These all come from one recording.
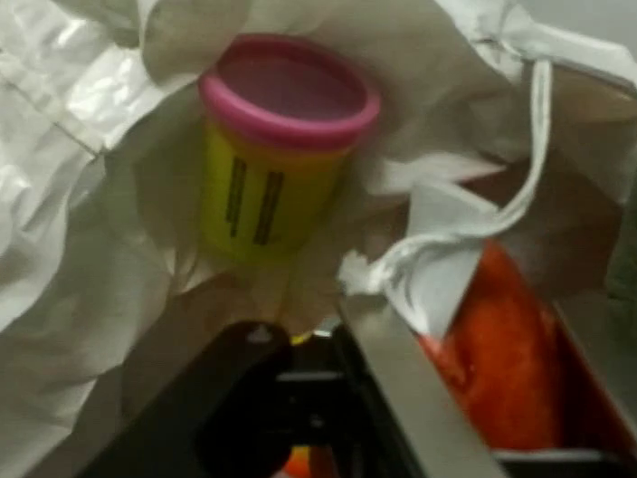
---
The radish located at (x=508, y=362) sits 12.7 cm from the camera.
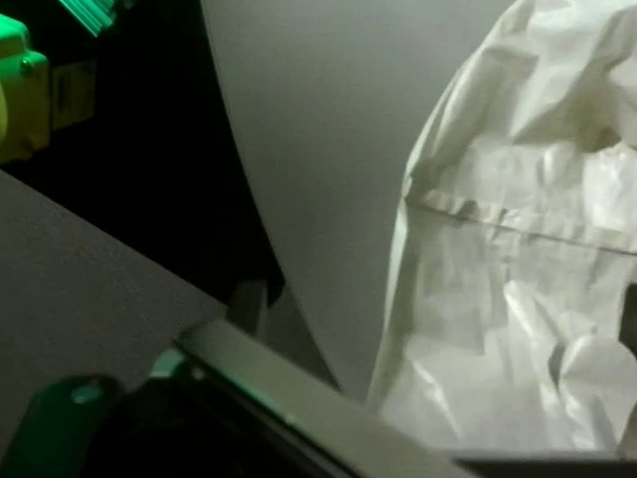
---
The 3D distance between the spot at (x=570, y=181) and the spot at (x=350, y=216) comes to 12.6 cm.
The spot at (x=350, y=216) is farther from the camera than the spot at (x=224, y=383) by 17.2 cm.
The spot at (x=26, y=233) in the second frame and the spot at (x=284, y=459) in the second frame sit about 244.5 cm from each other.
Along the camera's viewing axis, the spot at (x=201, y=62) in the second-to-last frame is 17.0 cm out.
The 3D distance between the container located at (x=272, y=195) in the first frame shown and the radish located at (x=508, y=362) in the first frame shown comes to 8.1 cm.
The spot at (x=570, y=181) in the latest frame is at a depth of 16.4 cm.
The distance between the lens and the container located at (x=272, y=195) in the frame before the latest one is 18.2 cm.
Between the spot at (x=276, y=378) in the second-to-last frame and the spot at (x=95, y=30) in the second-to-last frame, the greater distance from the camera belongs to the spot at (x=95, y=30) in the second-to-last frame.
